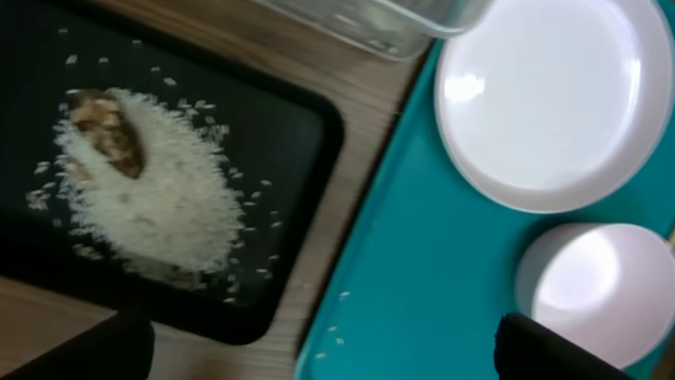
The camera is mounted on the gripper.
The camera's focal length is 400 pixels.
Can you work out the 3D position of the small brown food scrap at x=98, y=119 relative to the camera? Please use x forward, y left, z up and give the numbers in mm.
(264, 151, 45)
